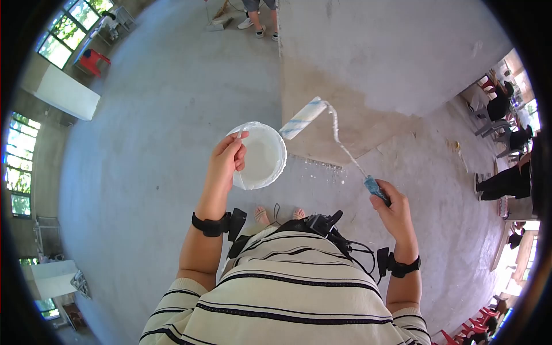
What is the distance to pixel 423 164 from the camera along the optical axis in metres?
1.340

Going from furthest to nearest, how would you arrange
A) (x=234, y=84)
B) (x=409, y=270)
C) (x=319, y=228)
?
(x=234, y=84) > (x=319, y=228) > (x=409, y=270)

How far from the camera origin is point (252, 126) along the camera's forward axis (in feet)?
1.550

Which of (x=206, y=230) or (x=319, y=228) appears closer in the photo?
(x=206, y=230)

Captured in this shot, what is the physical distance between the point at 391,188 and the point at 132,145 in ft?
5.885

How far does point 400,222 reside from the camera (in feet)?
0.861

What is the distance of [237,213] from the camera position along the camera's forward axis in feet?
1.158

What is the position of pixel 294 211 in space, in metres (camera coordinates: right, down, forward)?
(0.149, 0.276, 1.363)

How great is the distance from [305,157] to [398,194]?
3.664 ft

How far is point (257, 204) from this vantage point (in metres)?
1.394

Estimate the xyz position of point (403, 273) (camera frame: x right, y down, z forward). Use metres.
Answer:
(0.271, 0.206, 0.256)

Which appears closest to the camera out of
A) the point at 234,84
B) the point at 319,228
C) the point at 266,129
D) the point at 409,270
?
the point at 409,270

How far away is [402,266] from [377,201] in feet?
0.520

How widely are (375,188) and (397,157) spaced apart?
145.4 centimetres

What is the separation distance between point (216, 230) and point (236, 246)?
0.148m

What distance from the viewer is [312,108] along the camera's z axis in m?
0.309

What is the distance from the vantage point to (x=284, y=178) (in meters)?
1.408

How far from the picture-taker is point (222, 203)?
327 mm

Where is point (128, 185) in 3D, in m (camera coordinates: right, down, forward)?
(-1.303, 0.082, 1.171)

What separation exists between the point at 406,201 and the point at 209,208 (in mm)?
374

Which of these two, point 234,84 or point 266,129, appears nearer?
point 266,129

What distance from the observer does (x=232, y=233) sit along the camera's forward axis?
349 millimetres

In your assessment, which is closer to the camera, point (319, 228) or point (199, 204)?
point (199, 204)
